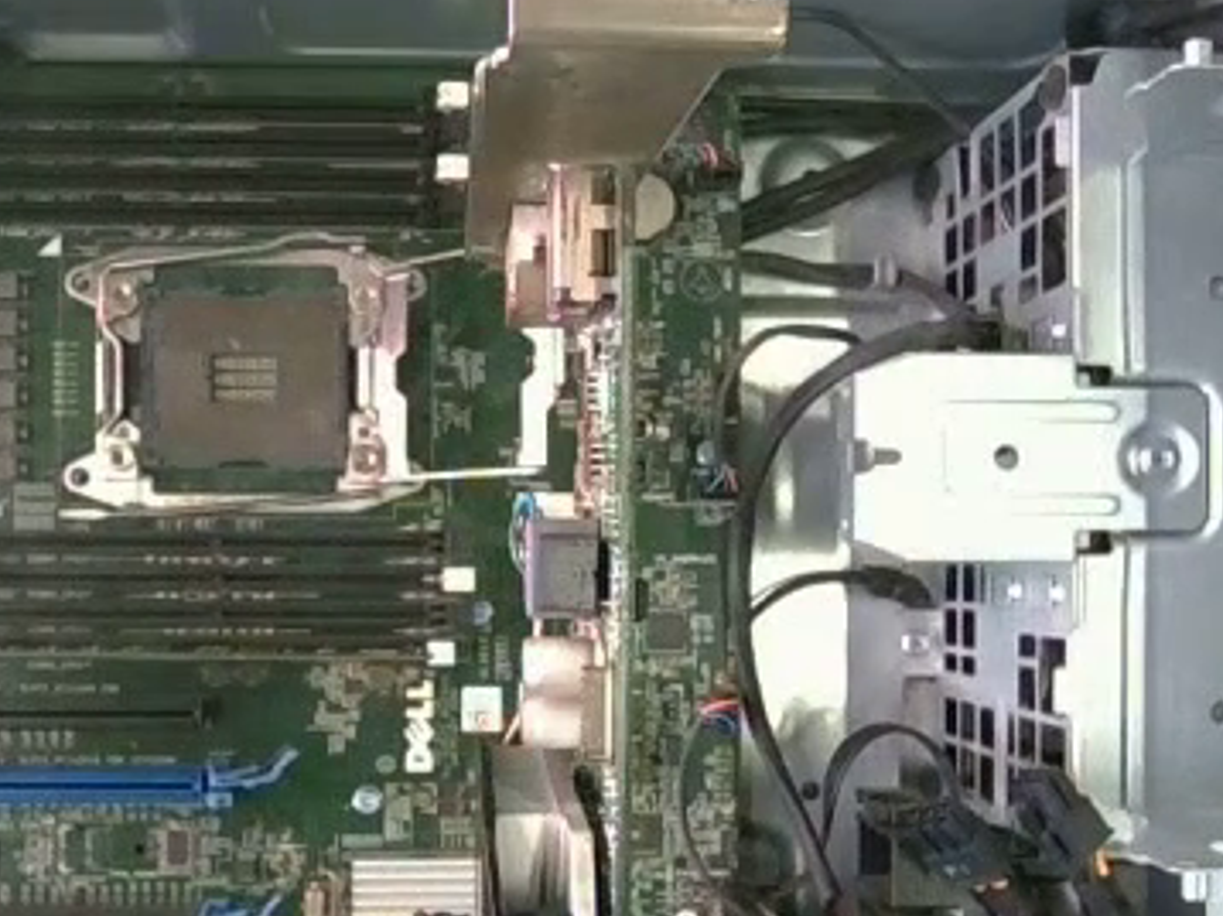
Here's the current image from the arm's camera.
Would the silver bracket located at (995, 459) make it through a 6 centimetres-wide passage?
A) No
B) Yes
B) Yes
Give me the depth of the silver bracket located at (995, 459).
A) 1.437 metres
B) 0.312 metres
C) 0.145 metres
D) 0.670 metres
B) 0.312 metres
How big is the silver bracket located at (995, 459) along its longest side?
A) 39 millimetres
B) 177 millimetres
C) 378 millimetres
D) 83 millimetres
D) 83 millimetres
